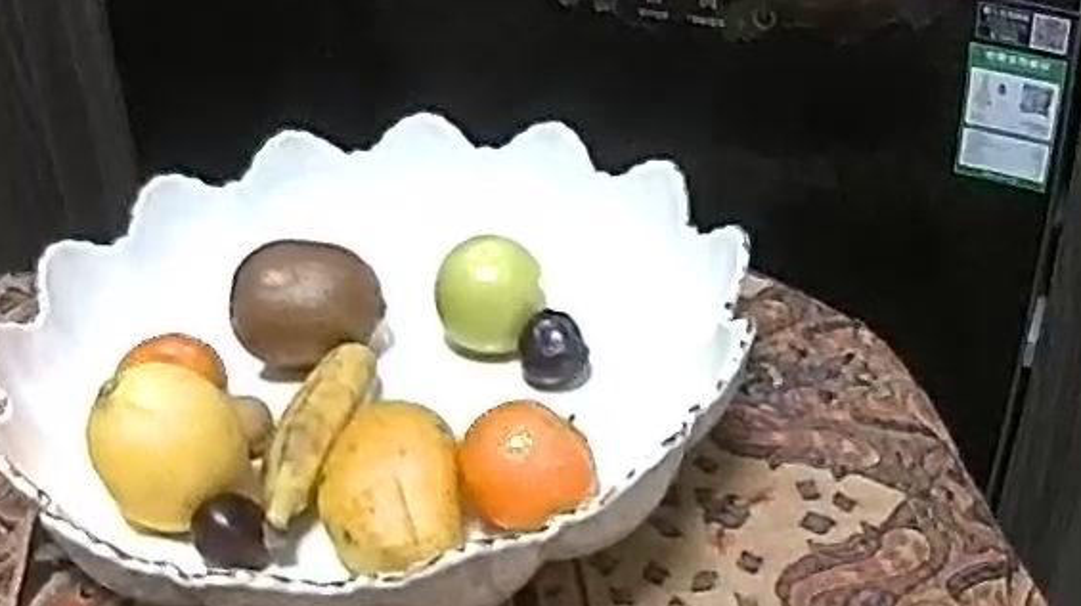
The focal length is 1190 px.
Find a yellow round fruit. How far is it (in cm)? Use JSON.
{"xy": [165, 448], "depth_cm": 37.8}
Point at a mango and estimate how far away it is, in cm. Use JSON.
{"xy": [387, 484], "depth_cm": 38.1}
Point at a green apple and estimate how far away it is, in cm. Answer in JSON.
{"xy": [490, 291], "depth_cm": 46.6}
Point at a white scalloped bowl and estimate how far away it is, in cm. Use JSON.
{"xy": [657, 239], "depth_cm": 47.1}
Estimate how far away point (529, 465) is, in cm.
38.0
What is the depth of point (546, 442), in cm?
38.3
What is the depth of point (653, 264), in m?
0.469
